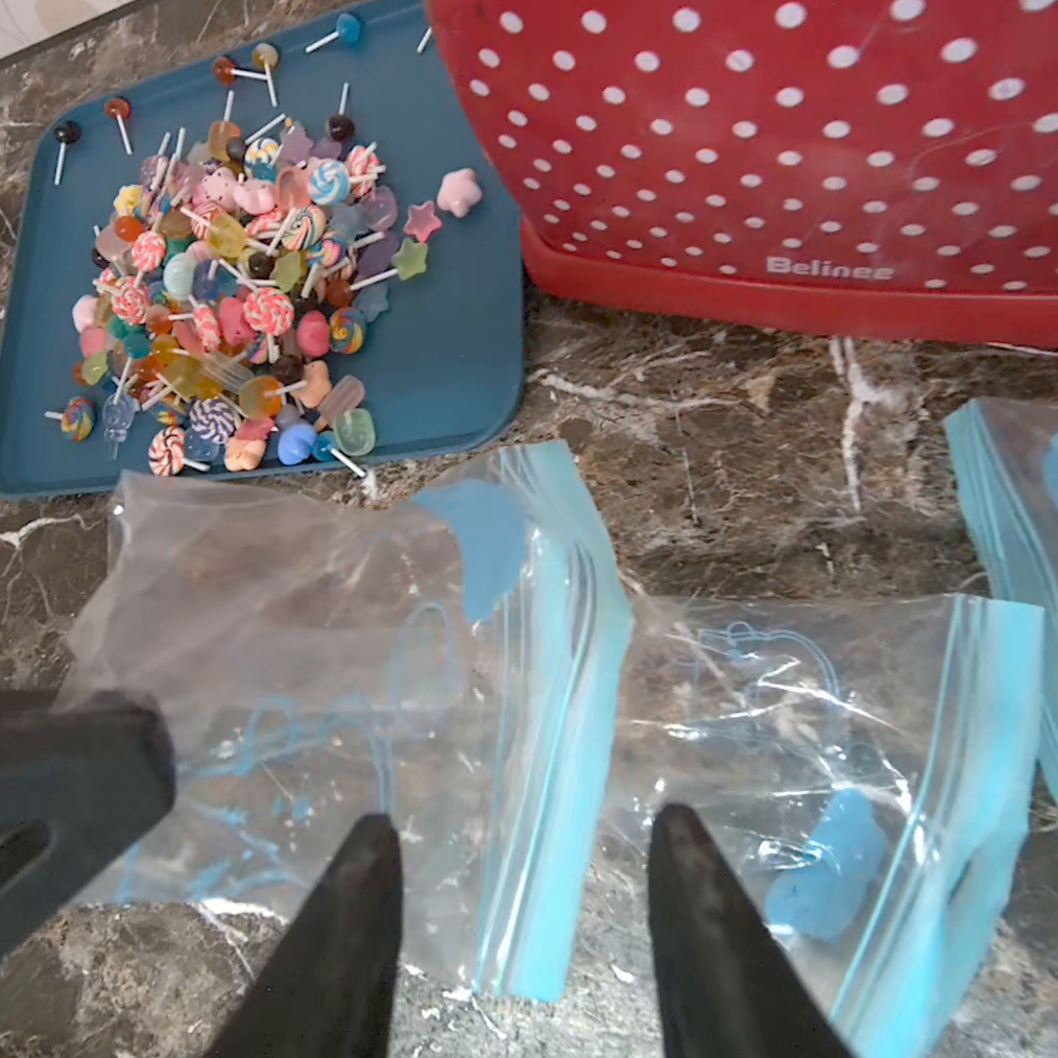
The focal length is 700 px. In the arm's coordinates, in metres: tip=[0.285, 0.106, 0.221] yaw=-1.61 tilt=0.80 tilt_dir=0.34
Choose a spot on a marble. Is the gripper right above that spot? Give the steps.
Marble: pixel (759, 449)
Where the gripper would land: (710, 720)
Error right in the picture ≈ 0.027 m
Error up in the picture ≈ 0.104 m
Picture right, in the arm's axes = (cos(yaw), sin(yaw)) = (cos(-1.61), sin(-1.61)) = (-0.039, -0.999)
Picture up, in the arm's axes = (-sin(yaw), cos(yaw)) = (0.999, -0.039)
Move = error right × picture right + error up × picture up = 0.027 × (-0.039, -0.999) + 0.104 × (0.999, -0.039) = (0.103, -0.031) m
Target = tip + move = (0.285, 0.106) + (0.103, -0.031) = (0.388, 0.075) m
Length of the move = √(0.103² + (-0.031)²) = 0.108 m
Lined up (within 0.02 m)? 0.108 ≥ 0.02, so no
